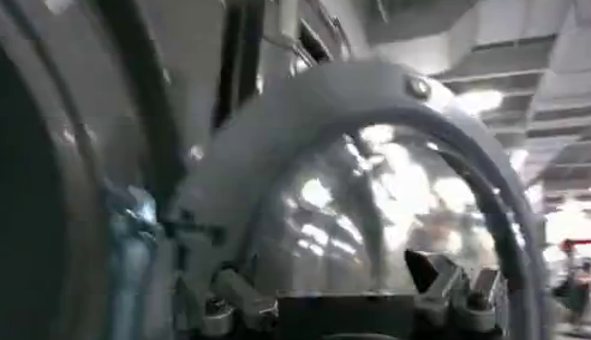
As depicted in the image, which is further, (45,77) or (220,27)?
(220,27)

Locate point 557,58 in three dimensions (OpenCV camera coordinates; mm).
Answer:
(4000, -1703, 5773)

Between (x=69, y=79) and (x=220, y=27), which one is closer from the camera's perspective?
(x=69, y=79)

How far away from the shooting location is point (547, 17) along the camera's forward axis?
5.441 m

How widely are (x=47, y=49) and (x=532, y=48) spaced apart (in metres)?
7.527

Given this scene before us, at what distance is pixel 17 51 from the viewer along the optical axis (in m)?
0.251

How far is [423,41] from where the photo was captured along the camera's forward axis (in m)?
5.596

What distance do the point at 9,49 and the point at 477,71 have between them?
24.105 feet

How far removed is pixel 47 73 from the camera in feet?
0.862

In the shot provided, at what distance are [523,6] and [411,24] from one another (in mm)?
1540

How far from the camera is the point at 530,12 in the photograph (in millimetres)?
5401

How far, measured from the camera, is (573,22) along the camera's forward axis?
4996 millimetres

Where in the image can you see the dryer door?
(353, 203)

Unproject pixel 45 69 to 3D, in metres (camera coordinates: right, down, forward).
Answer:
(-0.160, -0.064, 0.261)

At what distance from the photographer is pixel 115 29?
307mm

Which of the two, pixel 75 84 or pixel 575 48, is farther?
pixel 575 48

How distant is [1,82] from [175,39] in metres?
0.138

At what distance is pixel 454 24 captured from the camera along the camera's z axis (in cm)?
535.5
